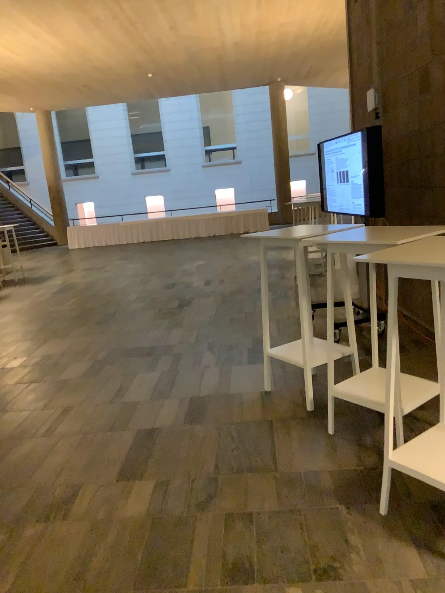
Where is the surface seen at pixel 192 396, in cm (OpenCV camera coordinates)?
(-22, 80, 373)

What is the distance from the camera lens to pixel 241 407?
3443 mm

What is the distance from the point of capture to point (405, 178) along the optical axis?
4.62 metres

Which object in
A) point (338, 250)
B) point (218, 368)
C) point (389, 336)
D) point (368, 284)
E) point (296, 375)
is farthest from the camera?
point (218, 368)

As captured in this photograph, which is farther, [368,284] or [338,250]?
[368,284]

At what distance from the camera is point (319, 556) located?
2008 millimetres

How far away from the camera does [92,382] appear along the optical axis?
4.21 metres

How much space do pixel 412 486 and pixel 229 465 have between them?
0.95m

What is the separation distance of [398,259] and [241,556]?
4.57ft

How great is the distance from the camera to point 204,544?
2135 mm

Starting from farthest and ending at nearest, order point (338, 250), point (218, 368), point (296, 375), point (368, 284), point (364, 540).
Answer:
point (218, 368) → point (296, 375) → point (368, 284) → point (338, 250) → point (364, 540)

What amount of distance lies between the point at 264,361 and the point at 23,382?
2.23 m

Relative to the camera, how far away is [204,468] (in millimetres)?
2734

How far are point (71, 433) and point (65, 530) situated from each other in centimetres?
102

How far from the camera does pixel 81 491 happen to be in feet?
8.61

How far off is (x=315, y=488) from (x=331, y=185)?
10.9 ft

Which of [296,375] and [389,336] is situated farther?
[296,375]

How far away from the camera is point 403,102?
434 centimetres

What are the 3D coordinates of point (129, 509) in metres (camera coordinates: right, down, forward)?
(-0.45, 1.08, 2.43)

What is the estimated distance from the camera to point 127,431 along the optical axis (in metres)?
3.26

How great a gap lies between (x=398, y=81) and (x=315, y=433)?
311 cm

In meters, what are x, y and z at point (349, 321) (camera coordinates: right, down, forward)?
(0.76, 0.19, 2.91)

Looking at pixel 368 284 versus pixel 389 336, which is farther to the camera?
pixel 368 284
